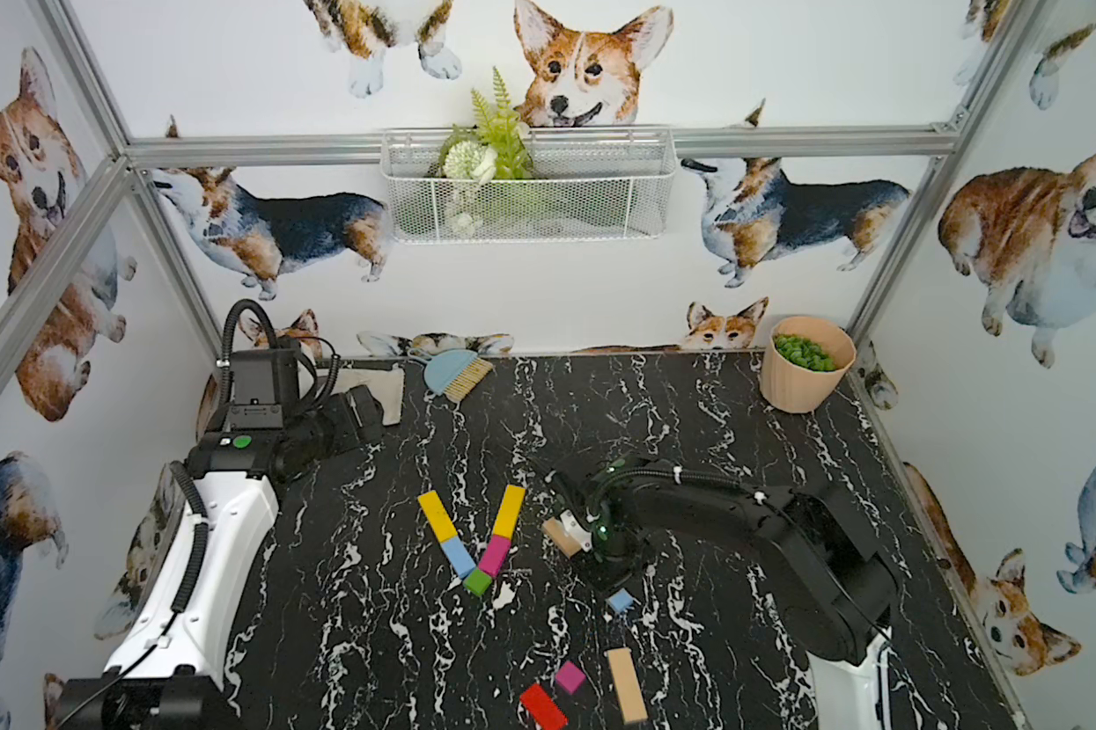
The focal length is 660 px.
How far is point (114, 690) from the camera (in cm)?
42.3
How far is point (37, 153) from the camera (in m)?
0.786
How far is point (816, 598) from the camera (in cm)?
52.1
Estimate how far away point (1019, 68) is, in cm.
85.0
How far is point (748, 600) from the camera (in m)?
0.936
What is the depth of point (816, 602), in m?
0.520
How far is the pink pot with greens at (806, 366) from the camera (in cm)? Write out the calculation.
Physical span ~ 17.3 cm
Endpoints: (795, 416), (818, 317)
Span in pixels = sqrt((818 - 795)**2 + (416 - 317)**2) = 102 px
Distance = focal length * physical span / span in pixels = 660 * 17.3 / 102 = 111.9 cm
